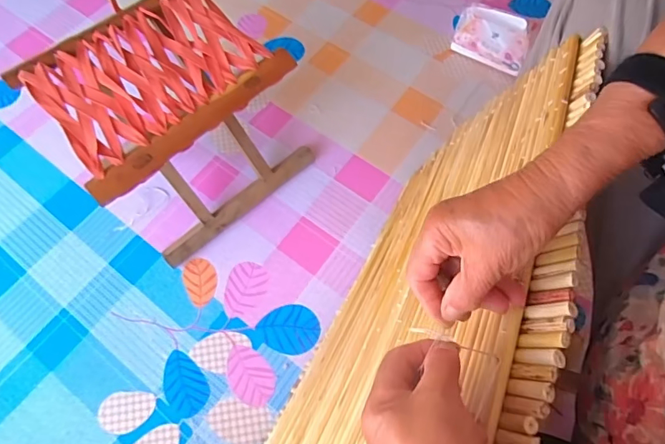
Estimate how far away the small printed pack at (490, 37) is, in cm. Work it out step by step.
Endpoints: (455, 25), (527, 50)
True span ≈ 14.4 cm
Span in pixels = √((527 − 455)² + (50 − 25)²) = 76 px
Focal length ≈ 470 px
Distance = focal length × true span / span in pixels = 470 × 14.4 / 76 = 89.1 cm
